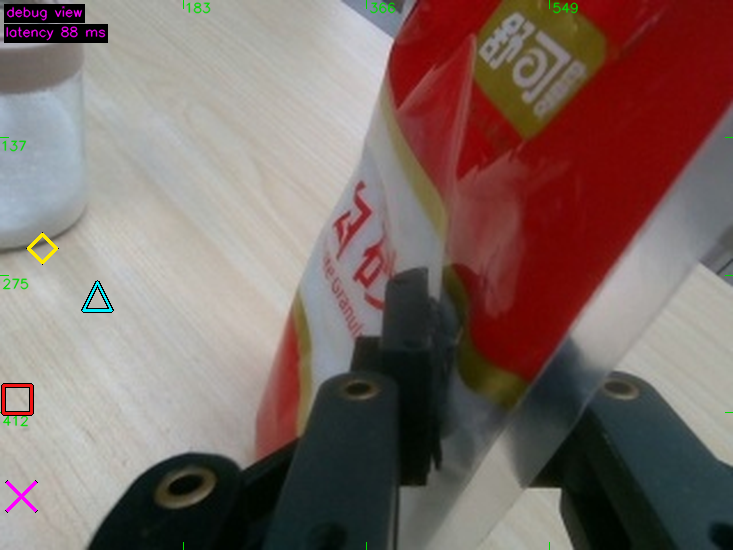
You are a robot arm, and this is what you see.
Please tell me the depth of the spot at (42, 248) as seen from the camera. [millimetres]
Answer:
238
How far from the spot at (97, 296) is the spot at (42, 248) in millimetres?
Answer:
37
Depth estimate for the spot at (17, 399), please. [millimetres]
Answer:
189
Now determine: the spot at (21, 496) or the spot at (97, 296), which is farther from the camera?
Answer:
spot at (97, 296)
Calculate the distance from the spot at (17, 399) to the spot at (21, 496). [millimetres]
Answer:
36
